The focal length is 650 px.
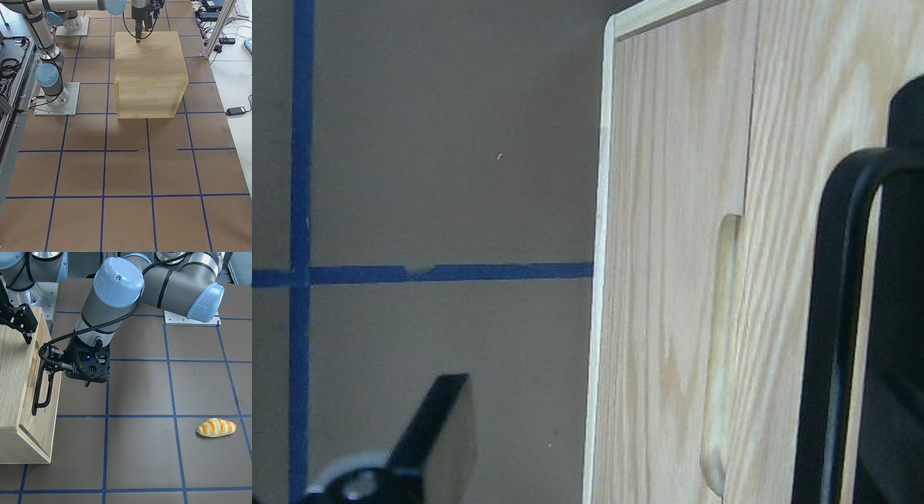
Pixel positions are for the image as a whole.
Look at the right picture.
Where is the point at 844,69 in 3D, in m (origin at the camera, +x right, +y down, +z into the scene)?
(0.082, -0.058, 0.202)

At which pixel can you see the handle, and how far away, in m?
[922,321], 0.166 m

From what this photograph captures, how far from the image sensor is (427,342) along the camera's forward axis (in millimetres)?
383

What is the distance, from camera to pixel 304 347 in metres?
0.360

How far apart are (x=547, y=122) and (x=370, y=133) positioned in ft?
0.329

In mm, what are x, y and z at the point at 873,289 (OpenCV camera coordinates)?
(80, 11, 178)

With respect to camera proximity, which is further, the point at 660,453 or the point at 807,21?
the point at 660,453

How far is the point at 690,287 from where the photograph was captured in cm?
29.7

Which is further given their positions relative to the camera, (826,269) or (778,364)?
(778,364)

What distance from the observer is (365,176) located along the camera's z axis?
0.357 m

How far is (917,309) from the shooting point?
16.6 centimetres

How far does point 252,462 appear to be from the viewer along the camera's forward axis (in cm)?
35.9

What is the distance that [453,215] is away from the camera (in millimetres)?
377

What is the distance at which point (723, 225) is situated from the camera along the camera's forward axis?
0.886ft

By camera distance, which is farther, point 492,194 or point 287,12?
point 492,194

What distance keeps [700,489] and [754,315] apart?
0.092m

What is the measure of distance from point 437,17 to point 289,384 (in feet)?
0.706

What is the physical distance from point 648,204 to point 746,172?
89 mm
